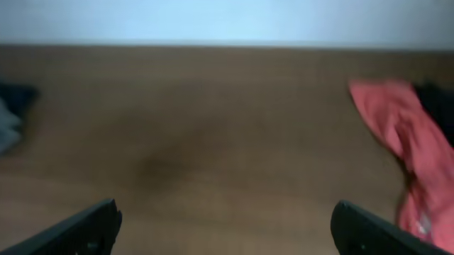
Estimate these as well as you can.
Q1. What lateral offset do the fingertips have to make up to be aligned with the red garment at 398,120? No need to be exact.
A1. Right 31 cm

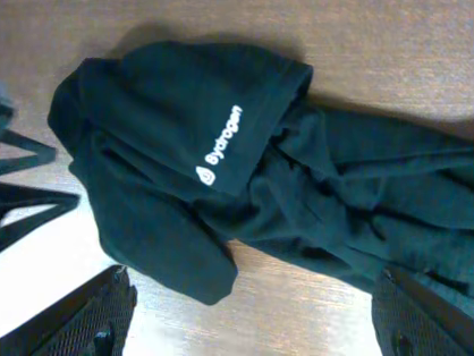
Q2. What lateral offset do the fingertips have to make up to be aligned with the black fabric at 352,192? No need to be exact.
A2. Right 8 cm

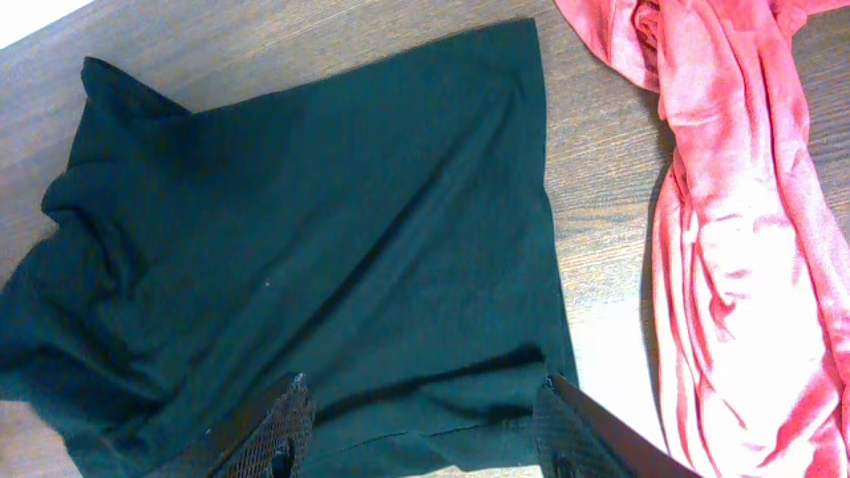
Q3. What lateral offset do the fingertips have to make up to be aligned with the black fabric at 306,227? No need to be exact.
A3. Left 12 cm

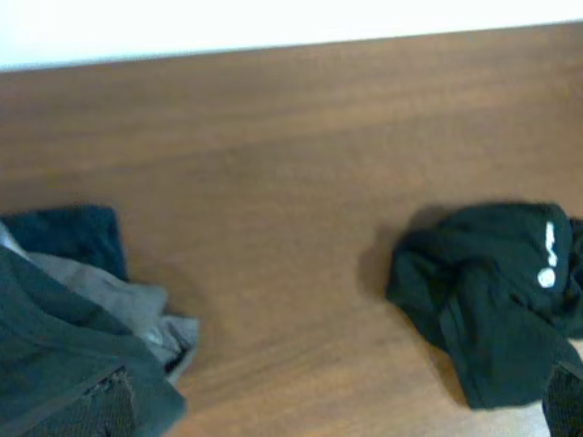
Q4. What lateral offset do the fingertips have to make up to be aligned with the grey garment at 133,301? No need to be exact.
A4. Left 19 cm

